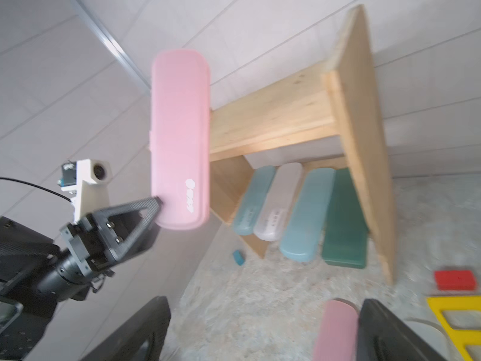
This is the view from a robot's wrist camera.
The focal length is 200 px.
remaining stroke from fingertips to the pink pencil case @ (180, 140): 19.8 cm
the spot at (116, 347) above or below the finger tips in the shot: Below
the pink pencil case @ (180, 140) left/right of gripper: Left
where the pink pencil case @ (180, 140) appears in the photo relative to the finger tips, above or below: Above
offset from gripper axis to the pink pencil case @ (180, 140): Left 11.0 cm, up 2.6 cm
